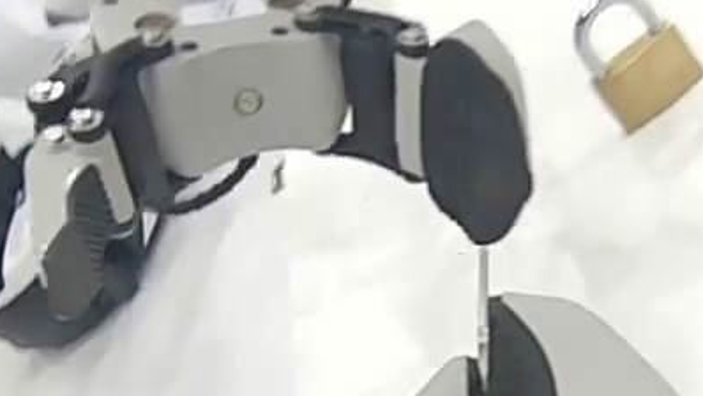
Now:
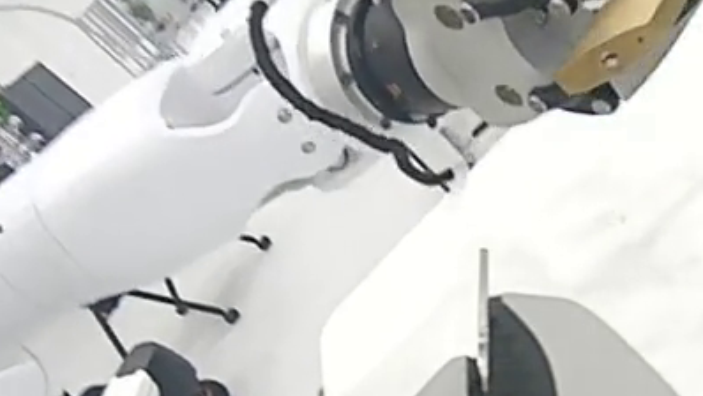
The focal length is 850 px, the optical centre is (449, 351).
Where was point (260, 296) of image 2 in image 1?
hidden
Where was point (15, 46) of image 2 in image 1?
out of view
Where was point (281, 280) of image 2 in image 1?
hidden
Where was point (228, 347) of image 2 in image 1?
hidden
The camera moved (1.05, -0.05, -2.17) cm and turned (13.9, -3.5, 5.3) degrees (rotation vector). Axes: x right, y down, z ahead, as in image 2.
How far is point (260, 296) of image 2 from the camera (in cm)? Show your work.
Same point in image 1: hidden, so can't triangulate
Depth ≈ 310.3 cm
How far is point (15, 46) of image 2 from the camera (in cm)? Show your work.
Same point in image 1: out of view, so can't triangulate
Depth ≈ 554.2 cm
